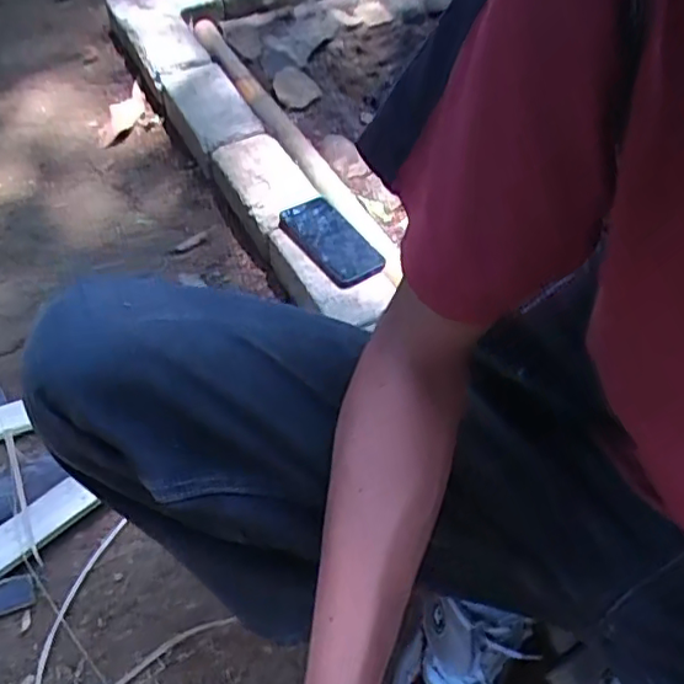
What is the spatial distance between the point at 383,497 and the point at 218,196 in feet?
2.72

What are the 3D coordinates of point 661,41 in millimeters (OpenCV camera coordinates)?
(102, -96, 224)

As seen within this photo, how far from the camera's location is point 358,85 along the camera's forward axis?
139.4 cm

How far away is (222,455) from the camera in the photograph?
1.385 feet

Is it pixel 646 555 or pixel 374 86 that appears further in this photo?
pixel 374 86

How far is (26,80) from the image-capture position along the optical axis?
1318mm

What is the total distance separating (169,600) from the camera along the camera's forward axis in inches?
28.78

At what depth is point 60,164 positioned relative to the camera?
1160 mm

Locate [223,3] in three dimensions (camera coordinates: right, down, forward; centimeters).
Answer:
(-25.4, -72.5, 149.7)

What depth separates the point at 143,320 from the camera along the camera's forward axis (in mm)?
415

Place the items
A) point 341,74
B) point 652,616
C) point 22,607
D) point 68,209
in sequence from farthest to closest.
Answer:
point 341,74
point 68,209
point 22,607
point 652,616

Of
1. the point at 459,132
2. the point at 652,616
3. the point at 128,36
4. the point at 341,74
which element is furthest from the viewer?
the point at 341,74

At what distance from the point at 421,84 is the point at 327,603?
269 mm

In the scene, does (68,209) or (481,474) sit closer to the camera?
(481,474)

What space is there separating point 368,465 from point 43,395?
7.37 inches

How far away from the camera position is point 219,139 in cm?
112.8

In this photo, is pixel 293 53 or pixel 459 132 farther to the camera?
pixel 293 53

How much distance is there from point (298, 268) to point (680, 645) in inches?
25.91

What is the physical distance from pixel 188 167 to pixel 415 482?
35.78 inches

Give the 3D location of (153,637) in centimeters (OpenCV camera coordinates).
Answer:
(-19.0, 29.7, 70.3)

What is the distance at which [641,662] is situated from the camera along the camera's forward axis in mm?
428

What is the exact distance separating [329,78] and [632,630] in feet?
3.78

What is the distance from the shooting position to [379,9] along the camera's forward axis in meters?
1.45
